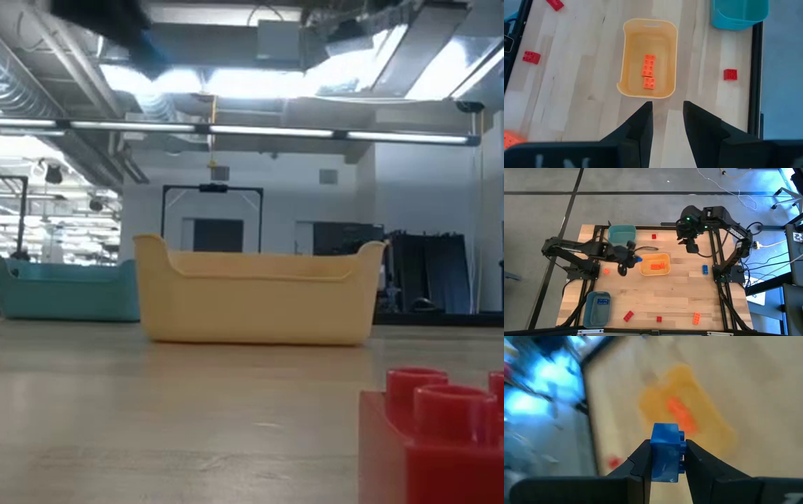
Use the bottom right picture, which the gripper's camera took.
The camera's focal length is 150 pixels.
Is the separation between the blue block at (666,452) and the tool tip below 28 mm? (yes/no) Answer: yes
